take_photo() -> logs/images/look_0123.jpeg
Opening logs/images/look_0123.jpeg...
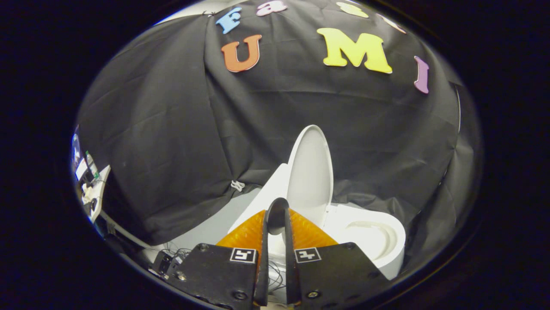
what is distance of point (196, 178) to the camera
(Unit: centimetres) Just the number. 102.2
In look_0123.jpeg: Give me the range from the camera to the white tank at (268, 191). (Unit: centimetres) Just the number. 43.2
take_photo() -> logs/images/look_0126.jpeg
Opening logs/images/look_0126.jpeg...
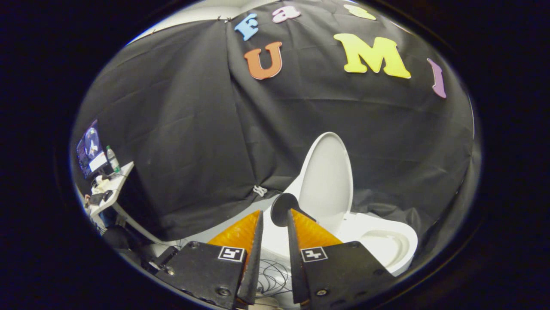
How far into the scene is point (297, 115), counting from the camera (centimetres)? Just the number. 95.5
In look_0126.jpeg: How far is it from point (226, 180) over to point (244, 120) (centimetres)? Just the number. 64.1
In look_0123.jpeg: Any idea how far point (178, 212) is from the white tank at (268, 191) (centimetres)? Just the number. 99.7
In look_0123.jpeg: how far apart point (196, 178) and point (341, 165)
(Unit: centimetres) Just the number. 118.9
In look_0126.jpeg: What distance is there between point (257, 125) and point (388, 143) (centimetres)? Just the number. 105.5
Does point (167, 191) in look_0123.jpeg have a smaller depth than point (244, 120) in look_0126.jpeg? Yep.
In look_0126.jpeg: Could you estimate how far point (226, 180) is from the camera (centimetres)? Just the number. 117.9
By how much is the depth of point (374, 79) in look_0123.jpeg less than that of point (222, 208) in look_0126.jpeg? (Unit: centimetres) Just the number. 60.1
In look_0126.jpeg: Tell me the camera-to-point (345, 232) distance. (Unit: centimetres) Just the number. 43.1
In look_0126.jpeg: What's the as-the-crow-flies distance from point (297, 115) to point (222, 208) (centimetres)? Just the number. 110.7
